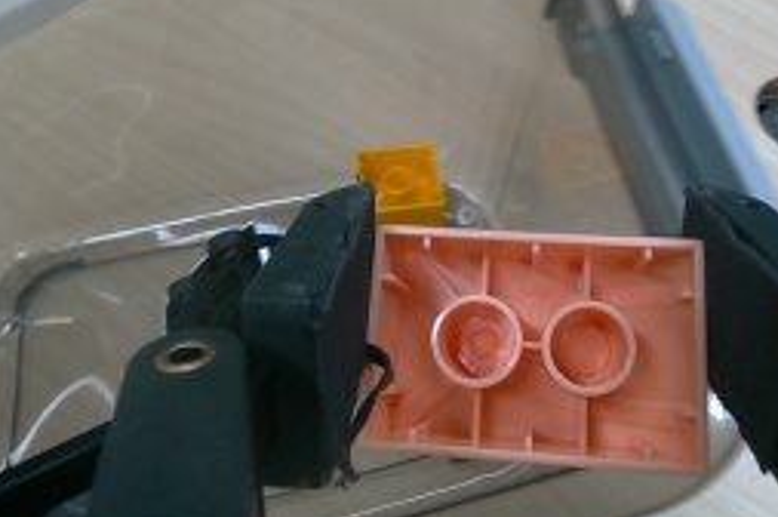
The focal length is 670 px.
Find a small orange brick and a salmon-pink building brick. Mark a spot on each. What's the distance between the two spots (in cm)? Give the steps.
Small orange brick: at (401, 183), depth ≈ 25.9 cm
Salmon-pink building brick: at (539, 349), depth ≈ 8.9 cm
Offset across the image ≈ 4.4 cm
Depth offset = 25.9 - 8.9 = 17.0 cm
Straight-line distance = sqrt(offset across the image^2 + depth offset^2) = sqrt(4.4^2 + 17.0^2) = 17.6 cm
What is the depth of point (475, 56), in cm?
22.5
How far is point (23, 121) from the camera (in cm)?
21.3
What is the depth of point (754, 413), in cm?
7.9
